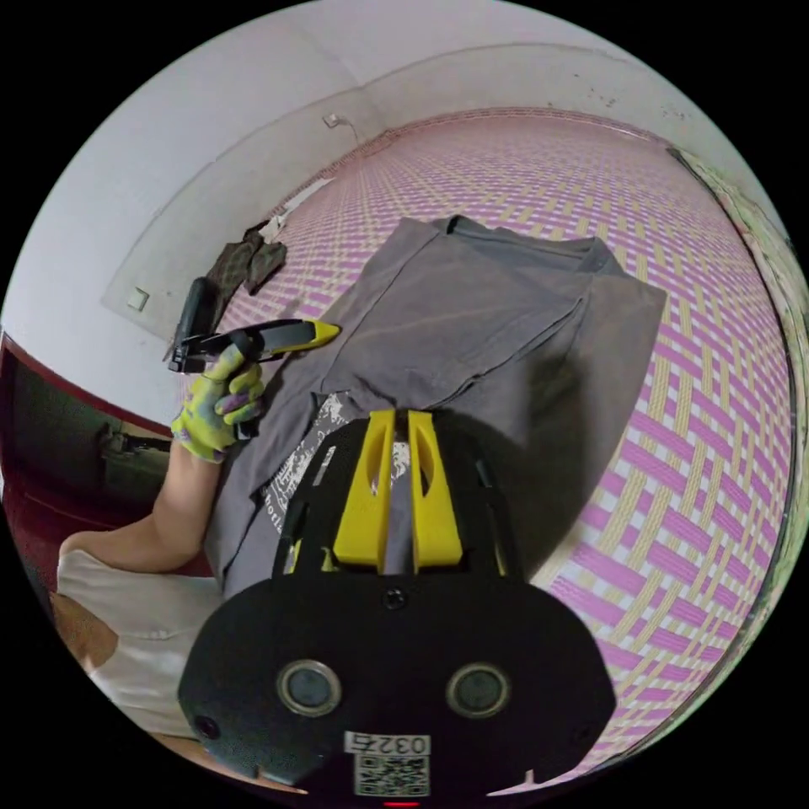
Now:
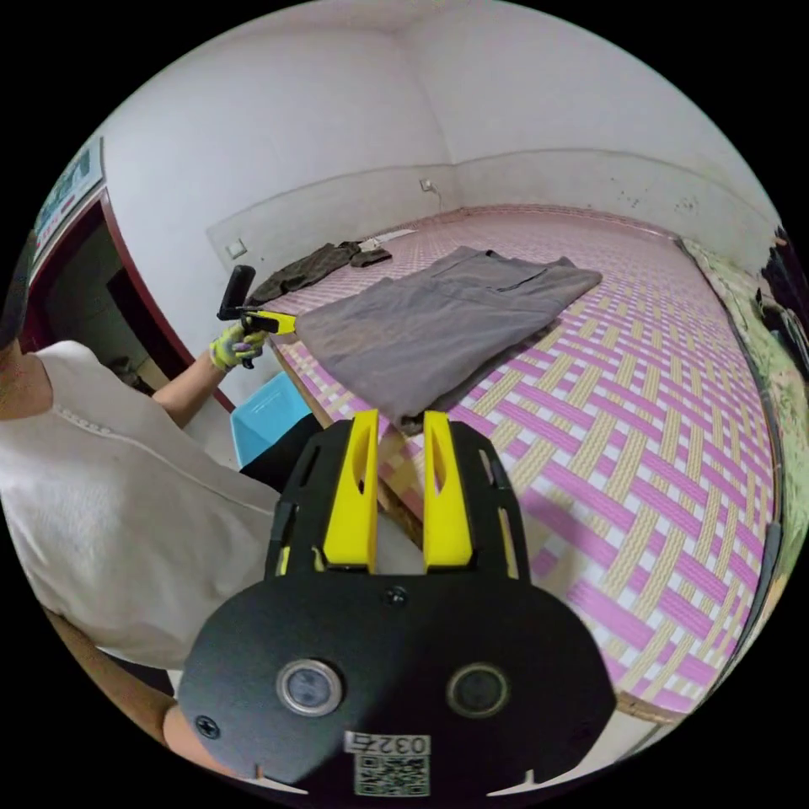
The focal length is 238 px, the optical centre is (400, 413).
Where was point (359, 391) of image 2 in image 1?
hidden
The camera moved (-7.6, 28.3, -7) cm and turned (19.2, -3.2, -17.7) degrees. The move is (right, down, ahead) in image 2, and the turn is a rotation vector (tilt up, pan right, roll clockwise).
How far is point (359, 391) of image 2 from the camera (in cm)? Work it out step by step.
Match in image 1: hidden, so can't triangulate
Estimated depth ≈ 24.0 cm
